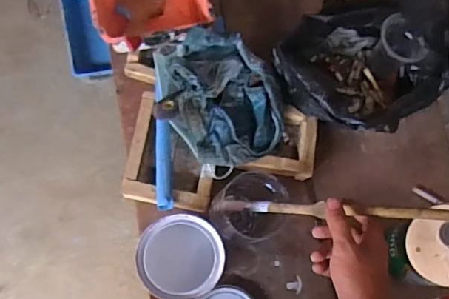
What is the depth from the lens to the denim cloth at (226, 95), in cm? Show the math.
Edge pixels: (217, 24), (217, 165)
Physical size across the line of sight ≈ 20.0 cm
Apparent size = 165 − 24 = 141 px
Focal length ≈ 470 px
Distance from the camera = focal length × physical size ÷ apparent size = 470 × 20.0 ÷ 141 = 66.7 cm
